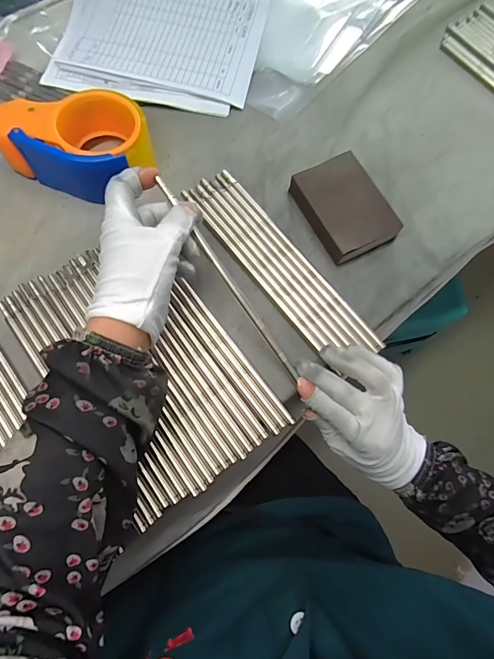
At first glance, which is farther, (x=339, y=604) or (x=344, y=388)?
(x=344, y=388)

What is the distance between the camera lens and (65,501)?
0.200 m

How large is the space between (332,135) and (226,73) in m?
0.140

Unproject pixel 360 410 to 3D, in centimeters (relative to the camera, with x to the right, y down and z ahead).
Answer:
(9.3, 6.6, 29.2)

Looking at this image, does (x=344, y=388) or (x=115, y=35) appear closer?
(x=344, y=388)

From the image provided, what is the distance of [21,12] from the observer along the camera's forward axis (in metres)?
0.425

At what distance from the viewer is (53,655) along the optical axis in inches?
7.15

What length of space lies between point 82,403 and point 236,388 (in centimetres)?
13.5

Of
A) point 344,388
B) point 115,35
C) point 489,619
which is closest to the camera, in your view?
point 489,619

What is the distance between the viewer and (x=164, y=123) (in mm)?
394

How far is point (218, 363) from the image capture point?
31.9 centimetres

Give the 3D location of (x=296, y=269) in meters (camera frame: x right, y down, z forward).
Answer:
(0.048, -0.058, 0.346)

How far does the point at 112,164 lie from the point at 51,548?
29.3 centimetres

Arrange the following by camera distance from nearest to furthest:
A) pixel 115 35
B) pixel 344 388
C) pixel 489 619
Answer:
pixel 489 619 → pixel 344 388 → pixel 115 35

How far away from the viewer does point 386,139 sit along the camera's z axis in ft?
1.289

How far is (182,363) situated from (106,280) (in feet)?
0.358

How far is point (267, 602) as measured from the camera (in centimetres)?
21.9

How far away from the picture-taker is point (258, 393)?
31.2cm

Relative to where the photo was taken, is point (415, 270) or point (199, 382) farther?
point (415, 270)

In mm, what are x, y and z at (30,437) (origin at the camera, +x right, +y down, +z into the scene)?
(-122, 61, 202)

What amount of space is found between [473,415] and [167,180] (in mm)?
1749

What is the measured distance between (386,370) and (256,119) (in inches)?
12.00

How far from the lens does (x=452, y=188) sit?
383 mm
